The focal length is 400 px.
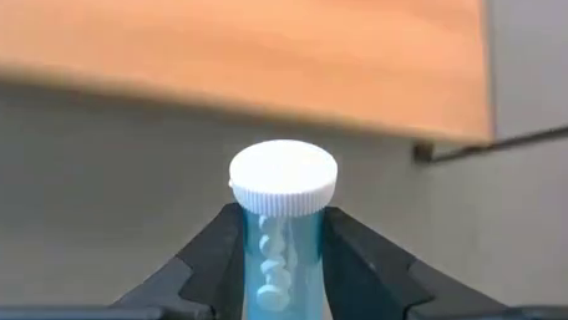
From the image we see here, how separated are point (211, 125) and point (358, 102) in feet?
0.231

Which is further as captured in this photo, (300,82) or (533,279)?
(533,279)

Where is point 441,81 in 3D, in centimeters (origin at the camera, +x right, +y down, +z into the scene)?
(7.1, -3.6, 18.9)

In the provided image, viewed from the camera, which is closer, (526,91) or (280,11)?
(280,11)

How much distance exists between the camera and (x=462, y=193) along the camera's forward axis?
24.1 centimetres

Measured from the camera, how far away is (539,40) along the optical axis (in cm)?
28.7

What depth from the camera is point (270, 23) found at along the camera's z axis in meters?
0.163

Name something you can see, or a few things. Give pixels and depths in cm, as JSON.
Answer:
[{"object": "shelf", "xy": [217, 26], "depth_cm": 15.6}]

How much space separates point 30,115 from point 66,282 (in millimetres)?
74

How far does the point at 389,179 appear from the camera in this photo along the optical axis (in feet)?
0.738

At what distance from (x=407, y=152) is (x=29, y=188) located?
19.1 cm

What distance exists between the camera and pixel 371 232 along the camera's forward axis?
9.0 centimetres

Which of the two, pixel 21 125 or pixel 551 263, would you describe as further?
pixel 551 263

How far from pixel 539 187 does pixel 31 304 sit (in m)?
0.285

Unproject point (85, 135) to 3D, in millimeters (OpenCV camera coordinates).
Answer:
(-89, -11, 173)

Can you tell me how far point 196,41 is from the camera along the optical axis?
0.152m

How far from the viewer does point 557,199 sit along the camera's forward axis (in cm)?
26.7

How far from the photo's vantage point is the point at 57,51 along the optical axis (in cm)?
13.2
